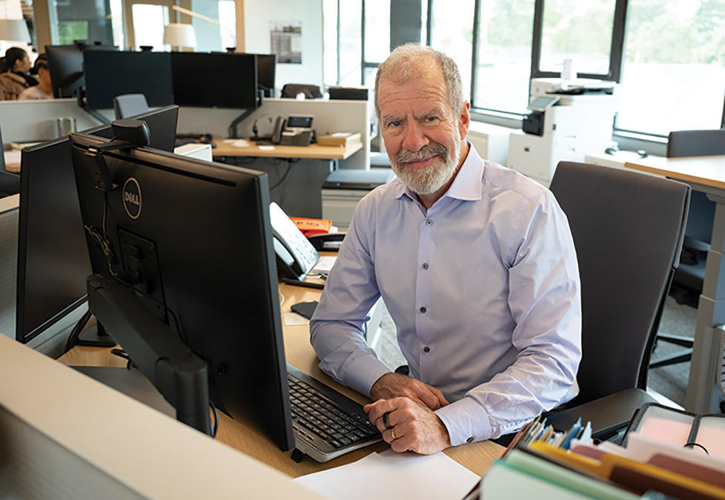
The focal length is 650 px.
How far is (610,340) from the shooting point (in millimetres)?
1442

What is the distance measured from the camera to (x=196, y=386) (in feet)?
2.37

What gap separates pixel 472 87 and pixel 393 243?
6.40 m

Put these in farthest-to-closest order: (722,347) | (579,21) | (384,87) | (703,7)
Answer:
(579,21) > (703,7) > (722,347) > (384,87)

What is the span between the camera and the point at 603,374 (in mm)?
1450

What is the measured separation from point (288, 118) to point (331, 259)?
8.70ft

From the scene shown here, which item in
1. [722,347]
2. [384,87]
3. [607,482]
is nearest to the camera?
[607,482]

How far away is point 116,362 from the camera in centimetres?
140

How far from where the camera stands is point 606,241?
1.47 metres

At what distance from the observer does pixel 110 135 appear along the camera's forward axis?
4.17 ft

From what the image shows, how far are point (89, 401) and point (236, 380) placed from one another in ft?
0.95

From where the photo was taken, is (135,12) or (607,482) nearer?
(607,482)

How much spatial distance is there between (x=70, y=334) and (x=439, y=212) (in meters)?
0.89

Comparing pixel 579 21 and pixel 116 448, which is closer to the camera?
pixel 116 448

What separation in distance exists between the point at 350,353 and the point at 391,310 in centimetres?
20

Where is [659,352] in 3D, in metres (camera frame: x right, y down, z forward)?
(1.45, 0.50, 3.15)

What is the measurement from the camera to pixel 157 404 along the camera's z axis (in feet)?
3.32

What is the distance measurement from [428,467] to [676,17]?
468 centimetres

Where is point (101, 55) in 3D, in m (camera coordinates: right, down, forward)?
(-1.65, -1.23, 4.09)

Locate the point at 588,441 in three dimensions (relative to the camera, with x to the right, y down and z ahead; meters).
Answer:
(0.19, 0.16, 0.55)

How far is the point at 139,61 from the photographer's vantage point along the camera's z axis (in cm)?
428

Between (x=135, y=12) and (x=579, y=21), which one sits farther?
(x=135, y=12)

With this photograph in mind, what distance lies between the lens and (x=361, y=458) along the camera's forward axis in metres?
1.04
